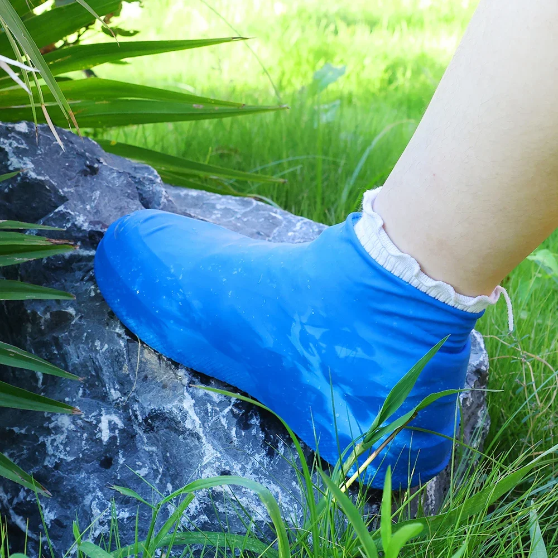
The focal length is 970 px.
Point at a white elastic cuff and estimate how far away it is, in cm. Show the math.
Position in the image: (411, 266)
Opposite edges: (356, 222), (510, 328)
Size in the image = sqrt((510 - 356)^2 + (328 - 222)^2) = 187 px
Actual size ≈ 11.7 cm
Depth = focal length * actual size / size in the image = 970 * 11.7 / 187 = 60.7 cm
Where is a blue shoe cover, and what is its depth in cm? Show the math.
Position in the image: (293, 330)
Opposite edges: (100, 243), (455, 402)
Size in the image = sqrt((455 - 100)^2 + (402 - 243)^2) = 389 px
Actual size ≈ 26.1 cm
Depth = focal length * actual size / size in the image = 970 * 26.1 / 389 = 65.1 cm
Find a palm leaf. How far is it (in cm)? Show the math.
Position in the image: (119, 52)
Opposite edges: (46, 60), (241, 37)
Size in the image = sqrt((241 - 46)^2 + (60 - 37)^2) = 196 px
Actual size ≈ 16.7 cm
Depth = focal length * actual size / size in the image = 970 * 16.7 / 196 = 82.6 cm
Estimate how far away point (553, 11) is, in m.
0.540
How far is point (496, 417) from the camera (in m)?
0.790
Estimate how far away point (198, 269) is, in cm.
69.1
